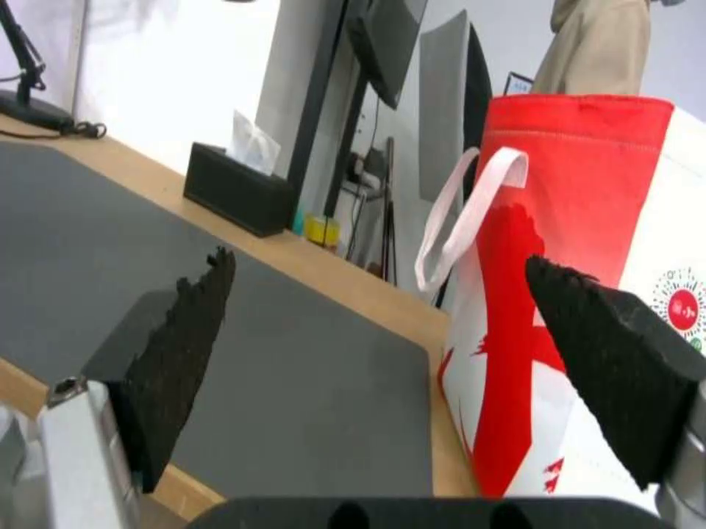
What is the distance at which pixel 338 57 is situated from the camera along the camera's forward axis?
1.245 m

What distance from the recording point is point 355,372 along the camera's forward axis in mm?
484

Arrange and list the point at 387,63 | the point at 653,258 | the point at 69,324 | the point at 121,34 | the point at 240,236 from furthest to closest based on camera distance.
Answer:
the point at 387,63 > the point at 121,34 > the point at 240,236 > the point at 69,324 > the point at 653,258

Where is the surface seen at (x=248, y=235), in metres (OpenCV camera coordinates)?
(-0.215, -0.048, 0.761)

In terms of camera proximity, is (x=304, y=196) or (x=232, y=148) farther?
(x=304, y=196)

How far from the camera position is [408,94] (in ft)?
9.442

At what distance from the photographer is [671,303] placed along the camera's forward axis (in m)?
0.254

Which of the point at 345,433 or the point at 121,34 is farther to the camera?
the point at 121,34

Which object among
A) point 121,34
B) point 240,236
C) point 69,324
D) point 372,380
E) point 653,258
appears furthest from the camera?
point 121,34

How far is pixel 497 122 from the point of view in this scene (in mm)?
330

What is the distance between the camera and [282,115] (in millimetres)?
1067

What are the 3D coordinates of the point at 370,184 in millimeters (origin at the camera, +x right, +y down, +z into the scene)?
(139, -452, 2685)

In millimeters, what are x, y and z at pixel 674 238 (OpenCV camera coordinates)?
(224, -15, 250)

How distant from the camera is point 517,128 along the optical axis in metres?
0.304

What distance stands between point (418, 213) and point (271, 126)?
2072 millimetres

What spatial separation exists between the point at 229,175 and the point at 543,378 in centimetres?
68.2

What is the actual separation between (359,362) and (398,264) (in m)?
2.598

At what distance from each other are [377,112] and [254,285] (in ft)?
8.492

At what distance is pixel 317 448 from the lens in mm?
354

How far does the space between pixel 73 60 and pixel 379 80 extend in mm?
999

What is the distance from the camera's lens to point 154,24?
3.144ft

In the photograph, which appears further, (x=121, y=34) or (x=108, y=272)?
(x=121, y=34)

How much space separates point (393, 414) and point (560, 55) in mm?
1042
